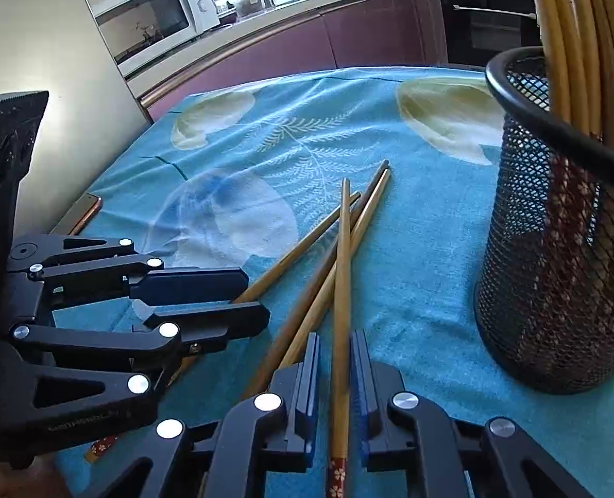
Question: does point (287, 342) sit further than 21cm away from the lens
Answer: no

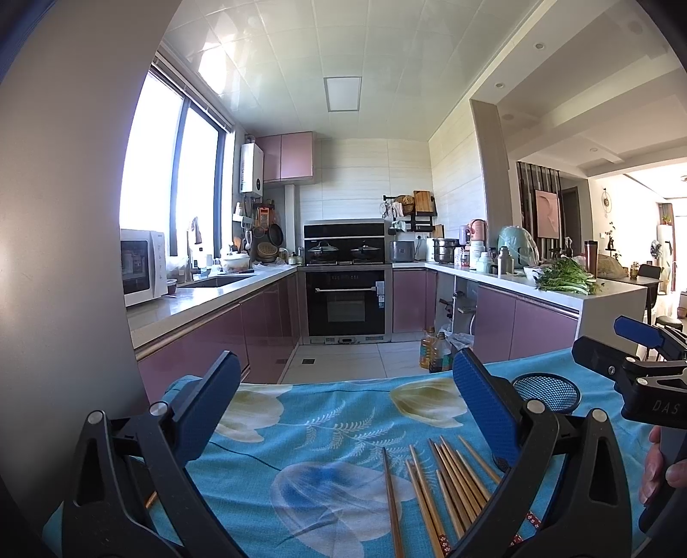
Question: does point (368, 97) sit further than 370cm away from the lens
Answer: no

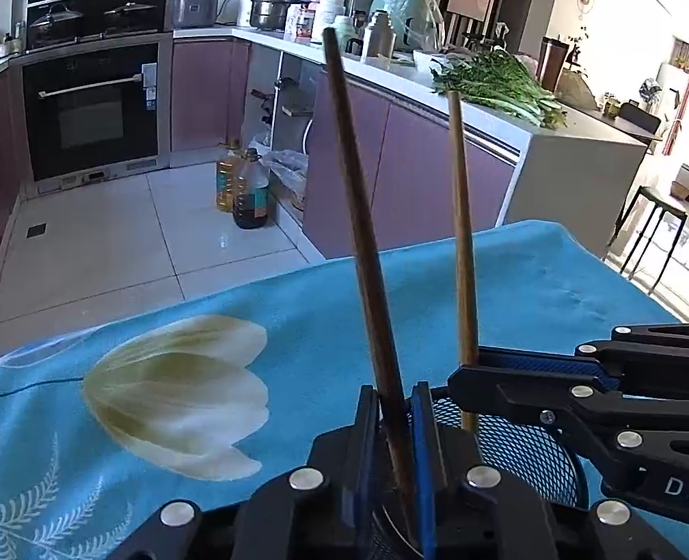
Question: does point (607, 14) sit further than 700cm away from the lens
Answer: no

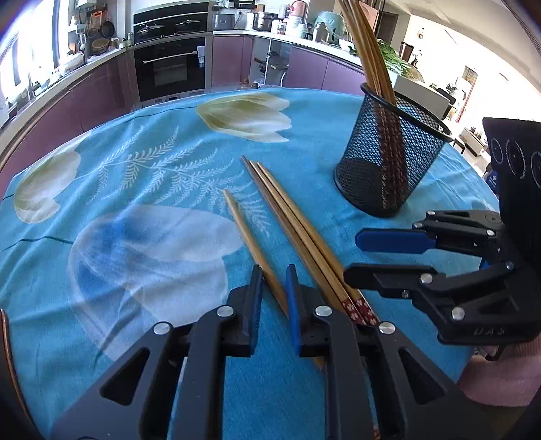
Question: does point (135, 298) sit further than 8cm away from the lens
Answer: yes

